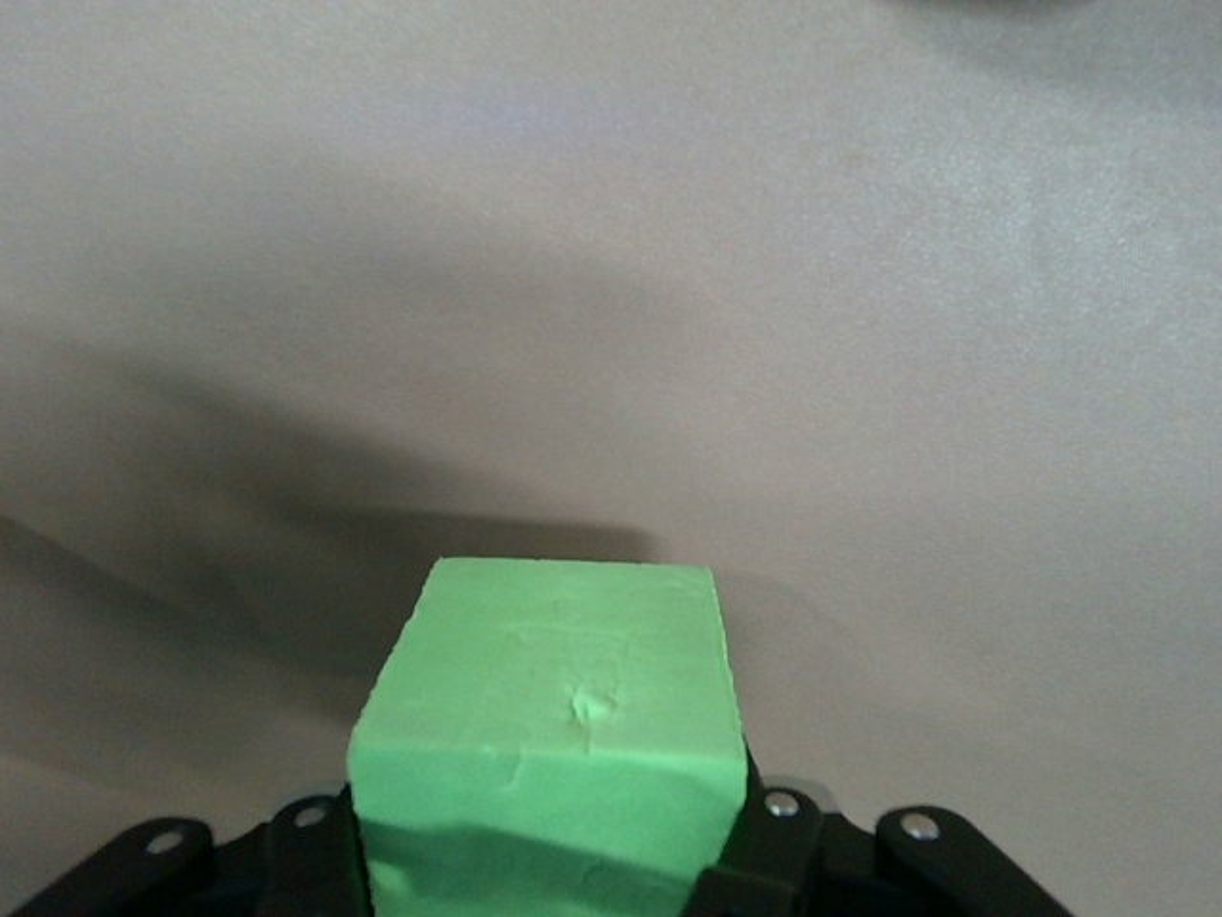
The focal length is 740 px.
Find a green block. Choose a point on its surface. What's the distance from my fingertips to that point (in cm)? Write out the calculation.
Where the fingertips would meet: pixel (566, 730), depth ~ 16.4 cm
Green block: pixel (548, 755), depth ~ 10.8 cm
Forward = object depth - fingertip depth = 10.8 - 16.4 = -5.6 cm
Right of the fingertips ~ 0.1 cm
Down from the fingertips ~ -1.7 cm
Straight-line distance = sqrt(forward**2 + right**2 + down**2) = sqrt((-5.6)**2 + 0.1**2 + (-1.7)**2) = 5.9 cm
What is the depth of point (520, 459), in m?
0.181
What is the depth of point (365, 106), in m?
0.161
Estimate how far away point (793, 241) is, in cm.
16.2
